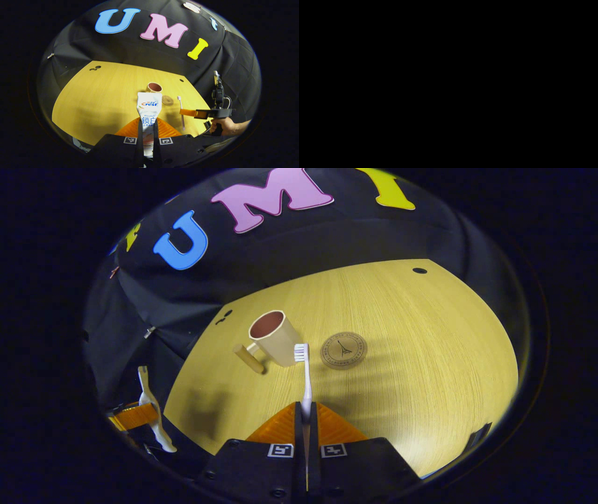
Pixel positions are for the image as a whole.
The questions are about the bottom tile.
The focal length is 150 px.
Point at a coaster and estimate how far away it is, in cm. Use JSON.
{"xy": [344, 350], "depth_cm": 28.8}
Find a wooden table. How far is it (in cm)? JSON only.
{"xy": [420, 355], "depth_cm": 20.1}
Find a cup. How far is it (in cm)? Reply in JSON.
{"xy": [273, 339], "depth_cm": 26.1}
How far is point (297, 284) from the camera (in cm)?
61.1
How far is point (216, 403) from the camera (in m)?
0.33
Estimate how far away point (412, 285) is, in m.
0.32
